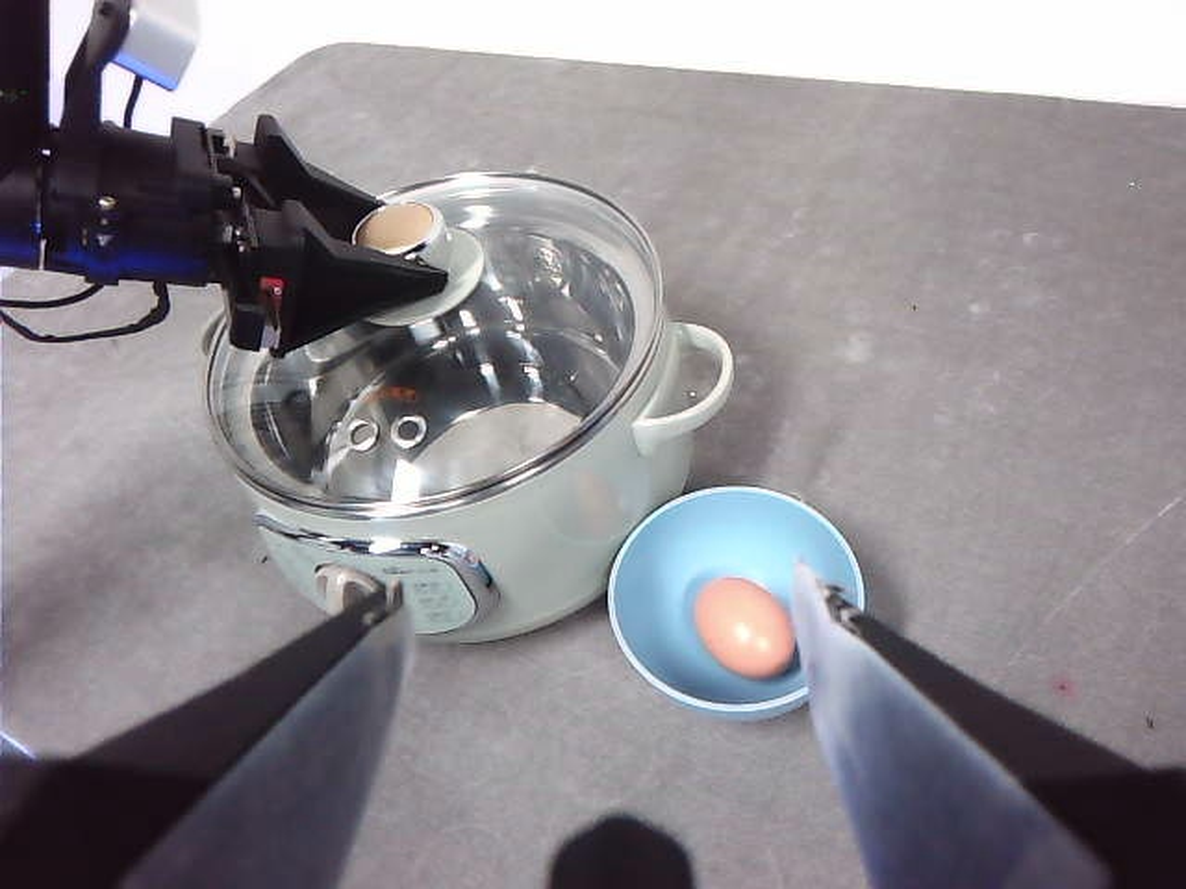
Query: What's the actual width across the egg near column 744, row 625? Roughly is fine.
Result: Approximately 6 cm
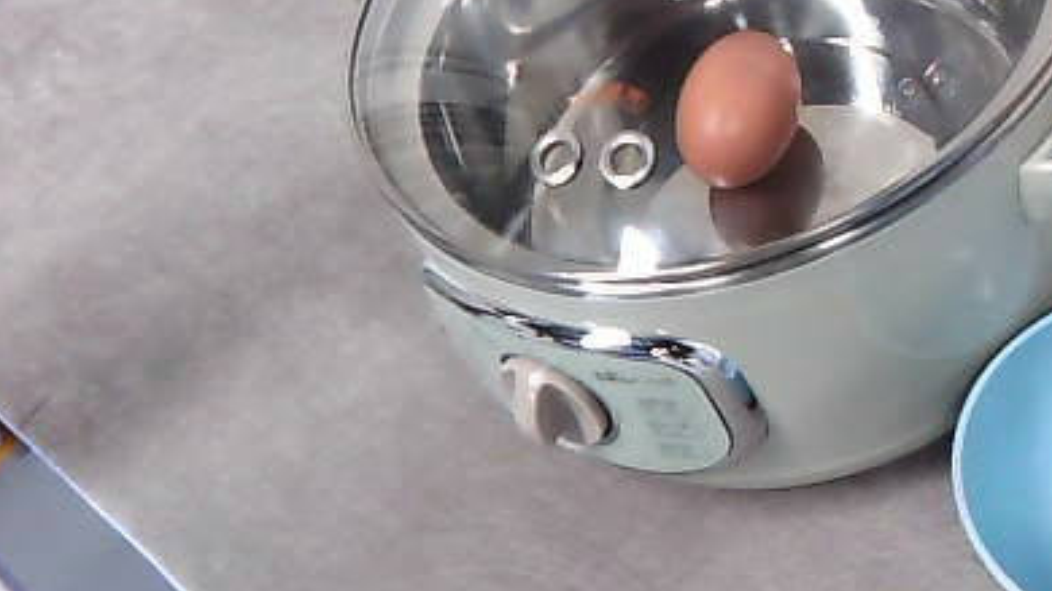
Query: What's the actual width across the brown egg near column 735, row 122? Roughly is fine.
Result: Approximately 5 cm
